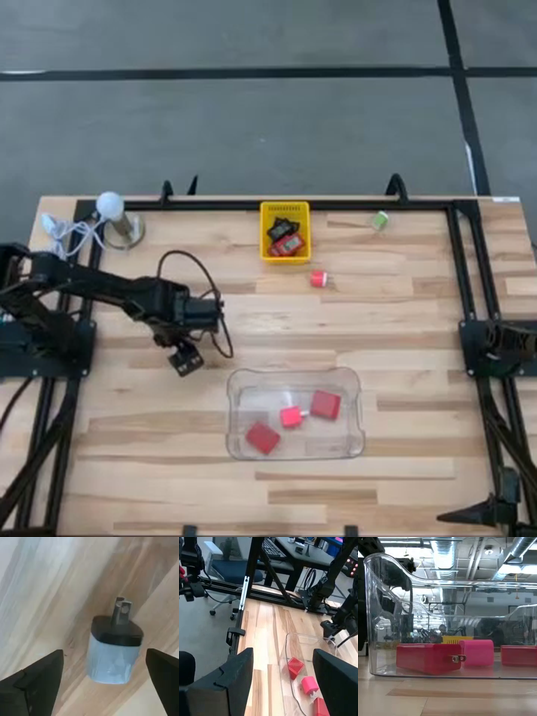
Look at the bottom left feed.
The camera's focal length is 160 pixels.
Q: What's the left-right and up-down distance between where the gripper is pointing and the small pale grey-blue block located at x=114, y=654? Report lengths in centimetres. Leave out the unit. Use signs: + is right and up.
A: [0.3, 0.8]
